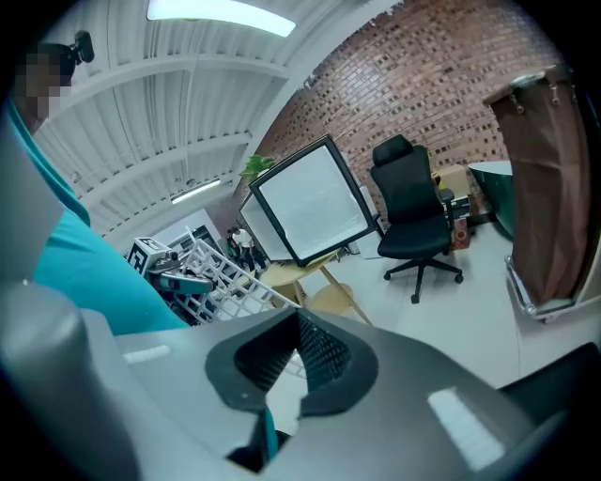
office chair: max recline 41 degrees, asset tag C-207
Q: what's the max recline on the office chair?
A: The office chair's max recline is 41 degrees.
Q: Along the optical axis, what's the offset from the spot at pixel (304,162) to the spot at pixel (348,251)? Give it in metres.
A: The spot at pixel (348,251) is farther from the camera than the spot at pixel (304,162) by 1.42 metres.
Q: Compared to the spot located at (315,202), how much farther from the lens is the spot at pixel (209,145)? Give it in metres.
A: Along the depth axis, the spot at pixel (209,145) lies beyond the spot located at (315,202) by 1.55 metres.
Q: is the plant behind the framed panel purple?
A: no, it's green
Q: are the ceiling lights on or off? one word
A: on
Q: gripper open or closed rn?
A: open, gap between the jaws
